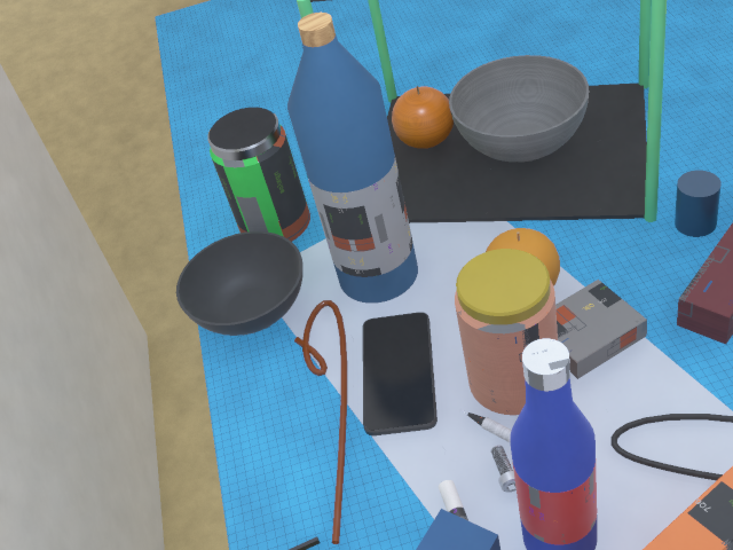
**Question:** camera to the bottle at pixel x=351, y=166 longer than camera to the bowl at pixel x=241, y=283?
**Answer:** No

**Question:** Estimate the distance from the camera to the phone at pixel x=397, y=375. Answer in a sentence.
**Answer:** Looking through the camera, the phone at pixel x=397, y=375 is about 0.893 m away.

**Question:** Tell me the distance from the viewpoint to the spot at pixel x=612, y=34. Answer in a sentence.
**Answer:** Measured from the camera, the spot at pixel x=612, y=34 is 1.247 m away.

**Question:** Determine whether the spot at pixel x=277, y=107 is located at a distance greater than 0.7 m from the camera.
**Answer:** Yes

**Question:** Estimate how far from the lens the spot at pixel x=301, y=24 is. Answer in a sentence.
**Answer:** The camera sees the spot at pixel x=301, y=24 at a depth of 0.792 m.

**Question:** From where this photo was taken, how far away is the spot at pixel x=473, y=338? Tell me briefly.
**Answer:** The depth of the spot at pixel x=473, y=338 is 0.782 m.

